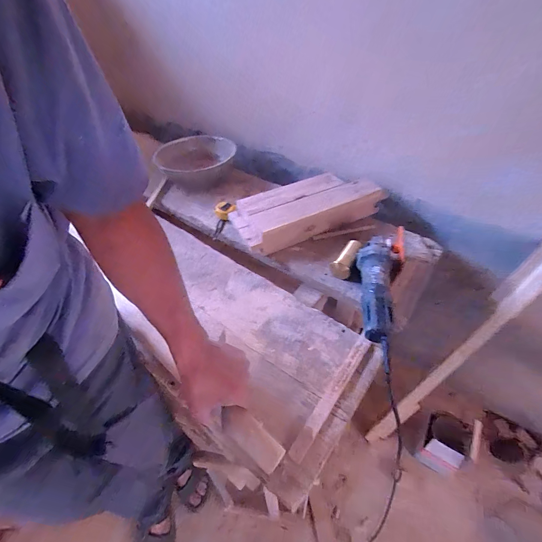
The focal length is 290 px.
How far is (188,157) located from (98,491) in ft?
3.510

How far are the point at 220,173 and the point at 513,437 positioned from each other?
1.445 meters

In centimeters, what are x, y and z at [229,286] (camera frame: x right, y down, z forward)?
(-9.8, 3.7, 67.2)

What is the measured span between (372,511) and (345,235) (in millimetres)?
855

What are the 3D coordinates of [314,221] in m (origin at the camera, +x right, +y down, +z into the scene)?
(0.118, -0.134, 0.784)

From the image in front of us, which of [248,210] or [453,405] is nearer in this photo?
[248,210]

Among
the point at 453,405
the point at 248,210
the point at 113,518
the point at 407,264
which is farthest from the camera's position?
the point at 453,405

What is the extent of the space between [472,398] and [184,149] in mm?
1510

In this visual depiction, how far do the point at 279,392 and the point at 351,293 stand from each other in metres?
0.281

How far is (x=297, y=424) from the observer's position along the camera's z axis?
46.2 centimetres

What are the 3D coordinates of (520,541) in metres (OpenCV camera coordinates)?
(0.726, 0.786, 0.838)

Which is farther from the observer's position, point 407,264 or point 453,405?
point 453,405

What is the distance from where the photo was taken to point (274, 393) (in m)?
0.499

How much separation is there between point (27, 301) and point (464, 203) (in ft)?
3.064

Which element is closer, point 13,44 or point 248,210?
point 13,44

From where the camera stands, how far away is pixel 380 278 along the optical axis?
23.62 inches

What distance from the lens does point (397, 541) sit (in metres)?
0.882

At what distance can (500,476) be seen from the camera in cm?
94.9

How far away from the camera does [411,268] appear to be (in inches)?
27.02

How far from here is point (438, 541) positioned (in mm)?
886

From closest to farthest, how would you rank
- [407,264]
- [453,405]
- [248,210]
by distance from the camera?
[407,264]
[248,210]
[453,405]

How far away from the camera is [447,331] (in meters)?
0.988

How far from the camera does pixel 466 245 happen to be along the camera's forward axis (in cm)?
85.1
